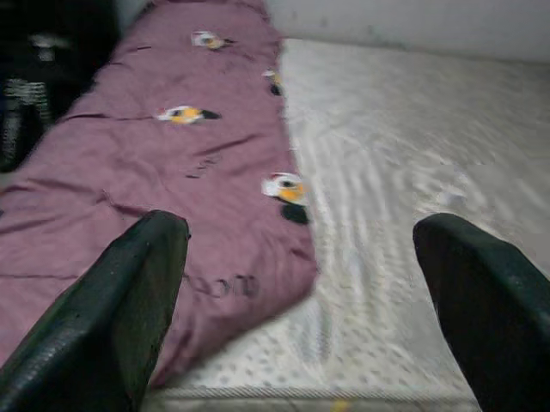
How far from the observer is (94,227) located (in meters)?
0.507

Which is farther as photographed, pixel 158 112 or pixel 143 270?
pixel 158 112

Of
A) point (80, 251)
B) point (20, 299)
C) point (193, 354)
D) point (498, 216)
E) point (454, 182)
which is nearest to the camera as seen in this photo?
point (193, 354)

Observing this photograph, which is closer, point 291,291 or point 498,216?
point 291,291

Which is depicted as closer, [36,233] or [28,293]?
[28,293]

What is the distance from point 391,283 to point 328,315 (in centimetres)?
11.6

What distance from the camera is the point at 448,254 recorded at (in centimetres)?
8.4

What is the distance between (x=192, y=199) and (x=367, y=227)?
0.301 metres

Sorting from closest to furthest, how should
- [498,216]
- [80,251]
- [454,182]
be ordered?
[80,251], [498,216], [454,182]

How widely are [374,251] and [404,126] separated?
0.475 metres

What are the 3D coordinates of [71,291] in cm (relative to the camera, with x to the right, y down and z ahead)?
(-3.6, 1.5, 6.1)

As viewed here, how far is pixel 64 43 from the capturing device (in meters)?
1.091

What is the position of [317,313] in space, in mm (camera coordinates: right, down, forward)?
(55, 147, 467)

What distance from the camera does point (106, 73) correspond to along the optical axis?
92.7cm

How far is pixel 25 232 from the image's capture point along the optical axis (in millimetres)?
495

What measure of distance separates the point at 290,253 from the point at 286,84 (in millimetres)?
710

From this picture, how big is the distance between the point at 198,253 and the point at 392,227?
0.351m

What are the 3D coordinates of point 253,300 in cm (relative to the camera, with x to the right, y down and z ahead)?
(-2.7, 11.5, 41.2)

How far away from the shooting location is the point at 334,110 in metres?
0.942

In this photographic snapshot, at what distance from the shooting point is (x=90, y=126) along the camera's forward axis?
2.390ft

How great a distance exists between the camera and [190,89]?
0.895 meters

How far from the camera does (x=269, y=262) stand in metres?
0.442
